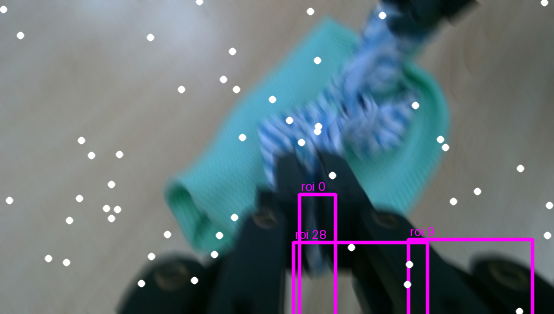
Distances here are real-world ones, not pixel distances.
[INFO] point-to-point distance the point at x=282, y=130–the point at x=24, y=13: 291 mm.
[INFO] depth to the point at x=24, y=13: 264 mm.
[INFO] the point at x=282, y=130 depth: 151 mm.
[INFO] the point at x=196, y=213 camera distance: 166 mm.
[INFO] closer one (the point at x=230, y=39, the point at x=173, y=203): The point at x=173, y=203.
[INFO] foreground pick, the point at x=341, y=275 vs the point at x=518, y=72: The point at x=341, y=275.
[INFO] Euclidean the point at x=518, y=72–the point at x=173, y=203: 248 mm.
